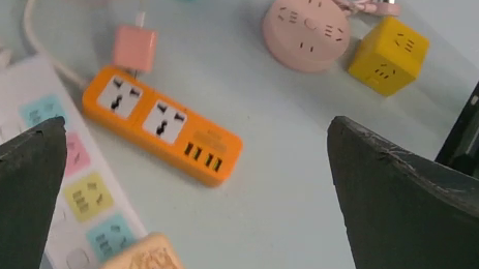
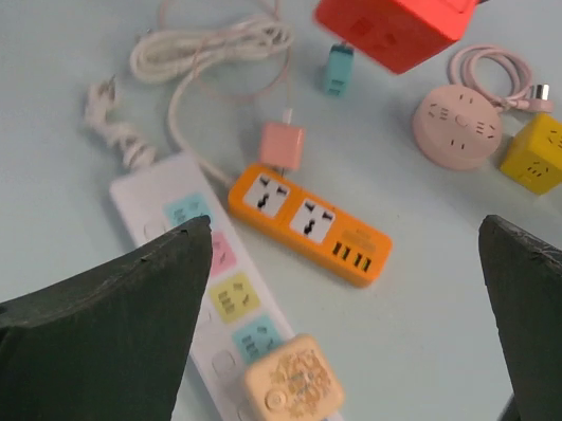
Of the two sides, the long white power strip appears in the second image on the left.
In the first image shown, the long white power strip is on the left.
